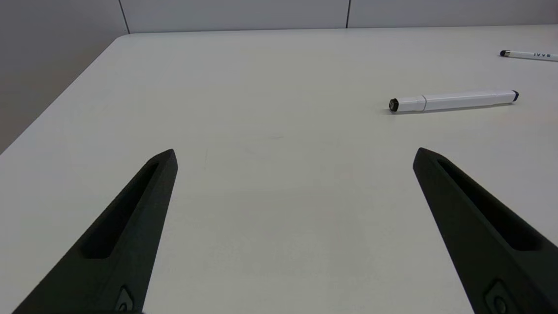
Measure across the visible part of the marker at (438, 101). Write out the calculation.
True size ≈ 15.4 cm
Opposite edges: (389, 105), (518, 95)
Size in the image = √((518 − 389)² + (105 − 95)²) = 129 px
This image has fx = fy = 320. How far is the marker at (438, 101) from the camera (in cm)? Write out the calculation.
Distance = focal length × true size / size in the image = 320 × 15.4 / 129 = 38.2 cm
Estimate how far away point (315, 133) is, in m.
0.331
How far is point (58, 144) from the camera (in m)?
0.321
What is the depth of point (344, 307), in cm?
19.2
